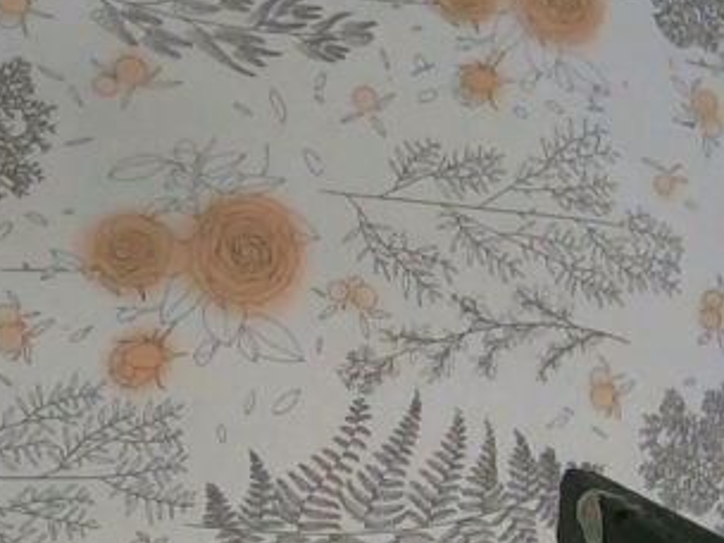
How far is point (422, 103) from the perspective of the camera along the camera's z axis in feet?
1.24

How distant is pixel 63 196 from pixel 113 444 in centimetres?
8.9

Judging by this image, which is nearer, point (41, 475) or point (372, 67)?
point (41, 475)

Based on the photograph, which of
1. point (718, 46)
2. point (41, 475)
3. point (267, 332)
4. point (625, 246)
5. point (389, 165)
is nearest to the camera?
point (41, 475)

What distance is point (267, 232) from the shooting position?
13.69 inches

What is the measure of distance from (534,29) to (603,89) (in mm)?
38

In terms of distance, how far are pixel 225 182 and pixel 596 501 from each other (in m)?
0.24

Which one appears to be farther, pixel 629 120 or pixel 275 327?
pixel 629 120

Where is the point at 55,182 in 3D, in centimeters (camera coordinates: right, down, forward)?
(-10.9, -3.2, 32.6)

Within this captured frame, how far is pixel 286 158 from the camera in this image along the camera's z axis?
35.6 cm

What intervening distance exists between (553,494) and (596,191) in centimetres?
12.4

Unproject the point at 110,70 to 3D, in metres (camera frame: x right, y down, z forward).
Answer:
(-0.092, -0.073, 0.340)

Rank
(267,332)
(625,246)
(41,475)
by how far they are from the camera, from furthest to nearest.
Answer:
(625,246), (267,332), (41,475)

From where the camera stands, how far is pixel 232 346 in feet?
1.10

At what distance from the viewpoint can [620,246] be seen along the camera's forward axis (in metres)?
0.40

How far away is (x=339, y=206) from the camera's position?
35.9 centimetres

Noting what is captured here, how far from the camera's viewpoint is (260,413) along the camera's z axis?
1.096 feet

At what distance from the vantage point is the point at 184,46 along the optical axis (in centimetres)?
35.1

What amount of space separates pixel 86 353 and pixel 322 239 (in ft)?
0.32

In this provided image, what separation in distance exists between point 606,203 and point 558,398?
0.08 meters

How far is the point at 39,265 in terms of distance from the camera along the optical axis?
318 mm

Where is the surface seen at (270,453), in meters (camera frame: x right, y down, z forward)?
(-0.033, 0.066, 0.332)

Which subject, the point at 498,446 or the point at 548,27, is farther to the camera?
the point at 548,27
